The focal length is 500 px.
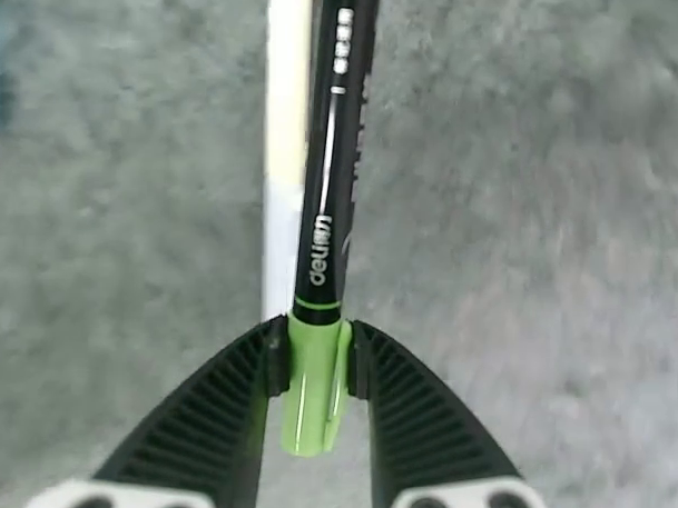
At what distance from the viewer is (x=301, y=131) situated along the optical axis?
0.16 m

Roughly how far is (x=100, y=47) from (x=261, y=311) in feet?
0.32

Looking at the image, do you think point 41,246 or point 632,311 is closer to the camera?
point 41,246

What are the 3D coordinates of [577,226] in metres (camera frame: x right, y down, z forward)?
(0.087, -0.010, 0.182)

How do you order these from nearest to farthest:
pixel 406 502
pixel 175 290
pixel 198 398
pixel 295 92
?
pixel 406 502
pixel 198 398
pixel 295 92
pixel 175 290

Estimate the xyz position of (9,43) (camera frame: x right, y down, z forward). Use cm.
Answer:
(-9.7, -6.2, 14.9)

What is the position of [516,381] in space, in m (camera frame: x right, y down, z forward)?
(0.072, 0.052, 0.203)

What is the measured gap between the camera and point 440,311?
0.19m

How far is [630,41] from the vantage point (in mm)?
162

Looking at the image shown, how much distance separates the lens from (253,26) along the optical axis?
15.3 cm

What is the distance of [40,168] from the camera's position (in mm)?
161

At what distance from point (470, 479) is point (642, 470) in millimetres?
195

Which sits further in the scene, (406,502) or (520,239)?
(520,239)

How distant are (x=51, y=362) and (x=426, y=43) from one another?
0.17 m

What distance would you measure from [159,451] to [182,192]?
0.10m

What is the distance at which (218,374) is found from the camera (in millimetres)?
107

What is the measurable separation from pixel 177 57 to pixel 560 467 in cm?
22.2

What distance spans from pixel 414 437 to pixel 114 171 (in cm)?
12.7

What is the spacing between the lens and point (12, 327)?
0.584ft

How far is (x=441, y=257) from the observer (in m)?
0.18

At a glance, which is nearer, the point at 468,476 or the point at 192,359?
the point at 468,476

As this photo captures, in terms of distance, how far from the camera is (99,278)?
17.4cm

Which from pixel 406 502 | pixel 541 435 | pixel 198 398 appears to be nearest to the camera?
pixel 406 502
